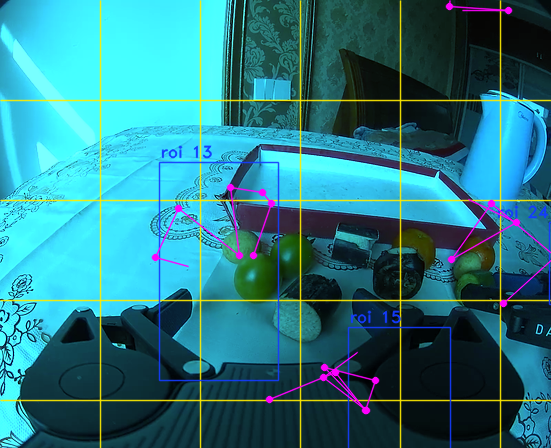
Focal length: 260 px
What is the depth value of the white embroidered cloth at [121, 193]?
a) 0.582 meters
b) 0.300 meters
b
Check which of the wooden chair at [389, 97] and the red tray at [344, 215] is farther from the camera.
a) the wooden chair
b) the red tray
a
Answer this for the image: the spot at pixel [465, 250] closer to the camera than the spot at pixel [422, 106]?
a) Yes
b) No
a
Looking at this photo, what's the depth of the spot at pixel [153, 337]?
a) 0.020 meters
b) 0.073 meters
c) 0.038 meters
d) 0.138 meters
b
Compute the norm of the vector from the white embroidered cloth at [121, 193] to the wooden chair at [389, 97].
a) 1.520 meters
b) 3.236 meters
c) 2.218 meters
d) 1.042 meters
a
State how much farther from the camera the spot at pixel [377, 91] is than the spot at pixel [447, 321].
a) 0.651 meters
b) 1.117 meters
b
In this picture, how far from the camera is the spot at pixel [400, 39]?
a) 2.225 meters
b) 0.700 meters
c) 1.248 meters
c
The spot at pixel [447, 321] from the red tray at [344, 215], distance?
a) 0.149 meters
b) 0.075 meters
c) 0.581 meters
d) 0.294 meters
a
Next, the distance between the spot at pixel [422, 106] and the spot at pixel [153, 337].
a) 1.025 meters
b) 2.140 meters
b
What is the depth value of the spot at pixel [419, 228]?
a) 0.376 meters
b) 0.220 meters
b
